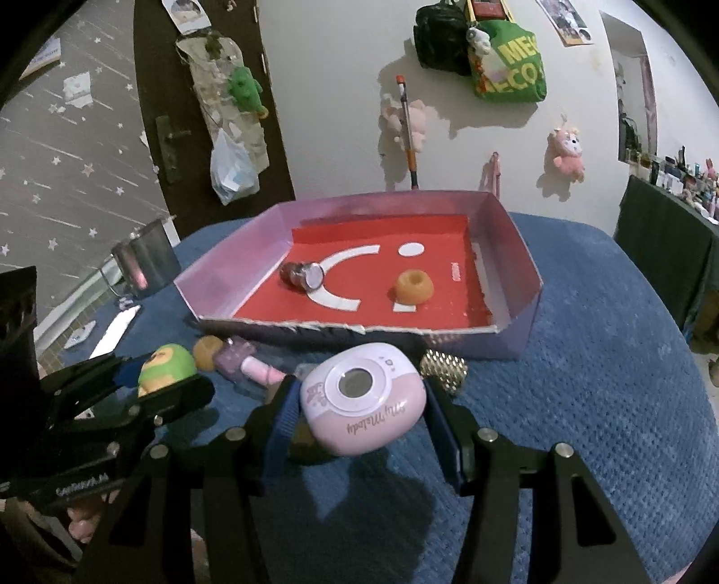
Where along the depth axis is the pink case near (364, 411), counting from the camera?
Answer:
0.096 m
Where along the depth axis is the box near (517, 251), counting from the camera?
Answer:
0.199 m
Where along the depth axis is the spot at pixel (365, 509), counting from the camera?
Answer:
0.123 m
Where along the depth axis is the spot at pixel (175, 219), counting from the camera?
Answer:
0.751 m
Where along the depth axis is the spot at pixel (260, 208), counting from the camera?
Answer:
1.193 m
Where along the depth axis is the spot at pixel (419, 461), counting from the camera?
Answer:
0.142 m
